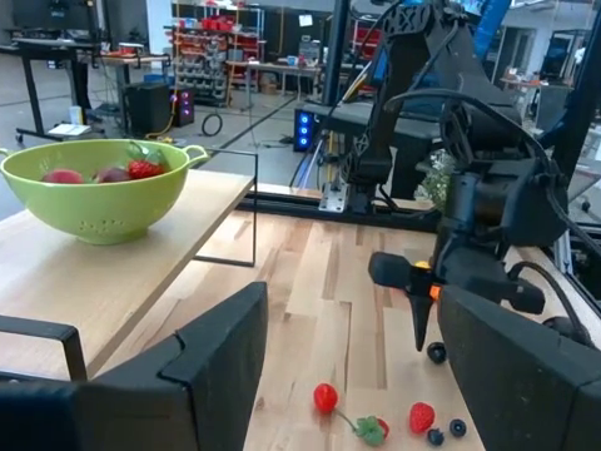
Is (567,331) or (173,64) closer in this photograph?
(567,331)

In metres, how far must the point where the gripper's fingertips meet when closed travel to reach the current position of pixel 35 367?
0.207

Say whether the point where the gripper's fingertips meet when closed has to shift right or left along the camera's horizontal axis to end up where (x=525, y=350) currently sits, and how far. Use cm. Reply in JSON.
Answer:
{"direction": "right", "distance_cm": 2.4}

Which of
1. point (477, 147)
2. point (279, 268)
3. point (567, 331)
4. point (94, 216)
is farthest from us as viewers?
point (279, 268)

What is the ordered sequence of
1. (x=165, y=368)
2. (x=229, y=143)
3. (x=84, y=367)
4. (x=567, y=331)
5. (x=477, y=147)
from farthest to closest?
(x=229, y=143)
(x=567, y=331)
(x=477, y=147)
(x=84, y=367)
(x=165, y=368)

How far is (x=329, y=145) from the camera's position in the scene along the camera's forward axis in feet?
4.223

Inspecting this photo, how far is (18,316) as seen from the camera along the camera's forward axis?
26.6 centimetres

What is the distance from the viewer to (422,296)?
1.363 feet

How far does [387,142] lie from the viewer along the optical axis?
2.333 ft

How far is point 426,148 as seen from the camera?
102.8cm

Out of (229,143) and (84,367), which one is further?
(229,143)

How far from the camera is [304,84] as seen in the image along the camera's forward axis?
449.9 centimetres

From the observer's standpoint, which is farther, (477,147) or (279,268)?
(279,268)

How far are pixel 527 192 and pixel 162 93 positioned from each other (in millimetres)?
3805

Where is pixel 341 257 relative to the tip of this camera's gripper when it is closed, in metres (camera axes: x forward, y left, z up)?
(0.562, -0.053, -0.033)

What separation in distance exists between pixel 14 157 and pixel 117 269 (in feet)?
0.439

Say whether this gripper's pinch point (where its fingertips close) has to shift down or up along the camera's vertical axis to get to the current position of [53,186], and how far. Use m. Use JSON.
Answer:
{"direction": "up", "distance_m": 0.049}

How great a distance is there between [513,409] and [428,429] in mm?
349

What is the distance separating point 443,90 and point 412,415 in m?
0.313

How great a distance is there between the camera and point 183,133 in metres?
3.785

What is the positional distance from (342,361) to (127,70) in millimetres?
3848

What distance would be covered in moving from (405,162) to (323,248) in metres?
0.494

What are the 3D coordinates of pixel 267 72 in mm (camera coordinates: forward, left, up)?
(4283, 344, 1609)

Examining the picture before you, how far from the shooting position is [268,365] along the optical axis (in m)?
0.439

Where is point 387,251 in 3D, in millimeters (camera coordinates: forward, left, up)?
(705, -153, -45)

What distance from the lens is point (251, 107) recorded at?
13.976 ft

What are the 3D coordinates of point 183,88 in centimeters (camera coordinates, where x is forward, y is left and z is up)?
(398.3, 113.0, 132.8)
